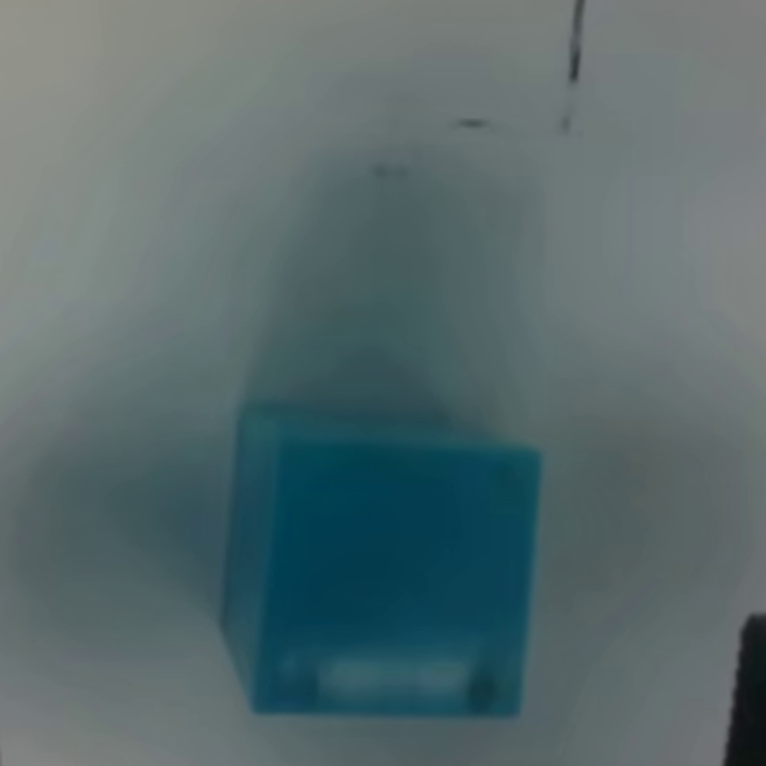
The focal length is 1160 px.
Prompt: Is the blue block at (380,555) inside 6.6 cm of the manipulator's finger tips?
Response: yes

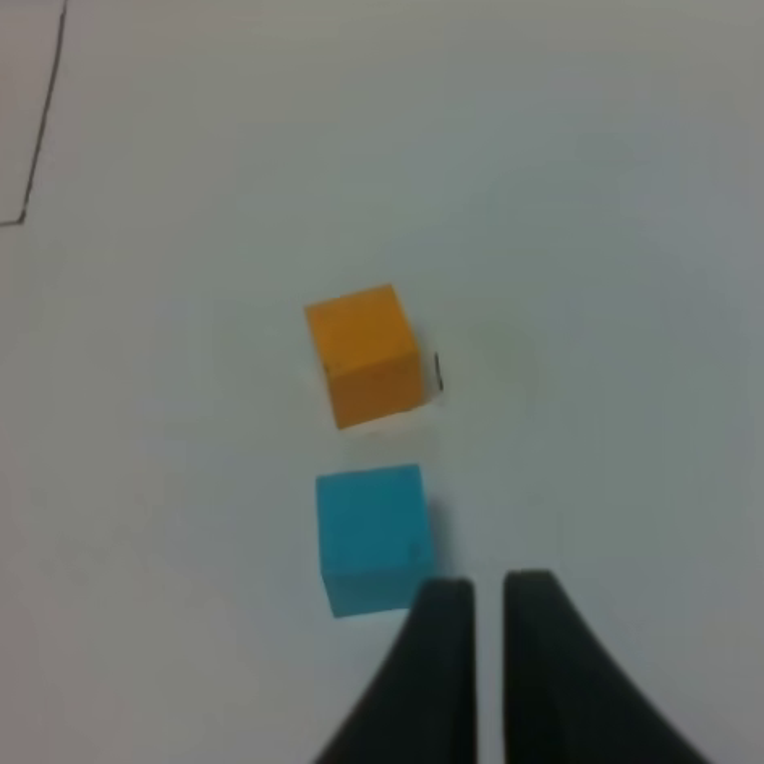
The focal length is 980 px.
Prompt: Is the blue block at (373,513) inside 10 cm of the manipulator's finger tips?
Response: no

